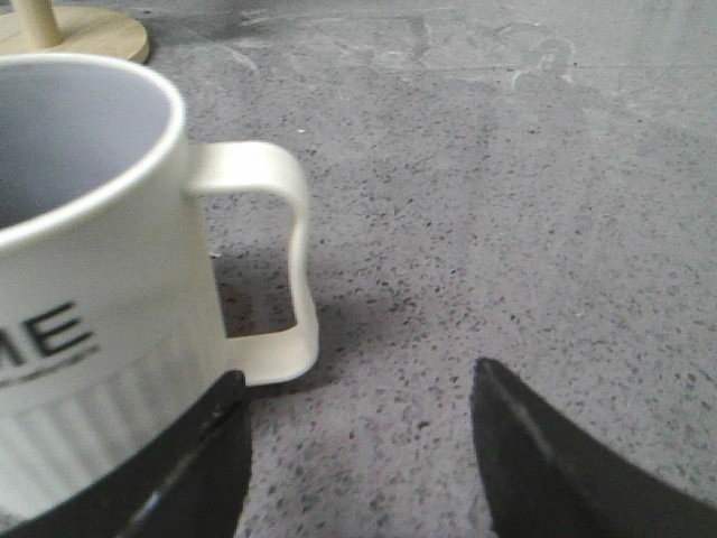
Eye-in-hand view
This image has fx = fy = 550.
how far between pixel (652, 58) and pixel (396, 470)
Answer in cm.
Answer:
34.9 centimeters
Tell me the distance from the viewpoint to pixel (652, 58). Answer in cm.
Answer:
37.7 centimeters
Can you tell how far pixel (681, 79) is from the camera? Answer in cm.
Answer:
35.4 centimeters
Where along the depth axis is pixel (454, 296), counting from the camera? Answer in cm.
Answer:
20.8 centimeters
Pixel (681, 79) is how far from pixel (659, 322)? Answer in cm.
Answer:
22.8 centimeters
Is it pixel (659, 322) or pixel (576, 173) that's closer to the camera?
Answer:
pixel (659, 322)
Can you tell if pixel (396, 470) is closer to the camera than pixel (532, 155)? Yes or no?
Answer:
yes
